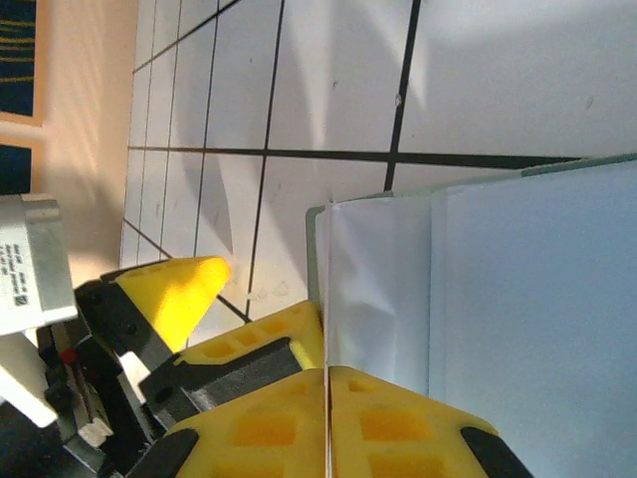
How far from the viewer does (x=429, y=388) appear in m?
0.127

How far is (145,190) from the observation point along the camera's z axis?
45.5 cm

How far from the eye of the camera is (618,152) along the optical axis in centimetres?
8.9

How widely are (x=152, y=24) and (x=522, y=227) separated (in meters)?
0.489

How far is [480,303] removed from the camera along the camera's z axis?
0.369 feet

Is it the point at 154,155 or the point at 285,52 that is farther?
the point at 154,155

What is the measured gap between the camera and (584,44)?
0.095 meters

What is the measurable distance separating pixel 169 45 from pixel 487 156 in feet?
1.248

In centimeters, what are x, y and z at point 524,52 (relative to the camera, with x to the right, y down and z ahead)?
(5.7, -5.3, 10.7)

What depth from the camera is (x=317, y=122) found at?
18.5 centimetres

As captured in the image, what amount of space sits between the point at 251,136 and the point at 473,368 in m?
0.183

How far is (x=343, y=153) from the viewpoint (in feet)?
0.552

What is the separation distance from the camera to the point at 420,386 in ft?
0.426

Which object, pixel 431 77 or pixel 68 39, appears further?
pixel 68 39

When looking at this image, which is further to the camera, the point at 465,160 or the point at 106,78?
the point at 106,78

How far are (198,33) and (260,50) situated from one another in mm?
123

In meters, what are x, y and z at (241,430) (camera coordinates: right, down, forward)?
(-0.013, 0.033, 0.068)

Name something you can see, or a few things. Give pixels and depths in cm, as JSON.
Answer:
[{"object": "card holder", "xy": [528, 299], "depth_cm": 10.2}]
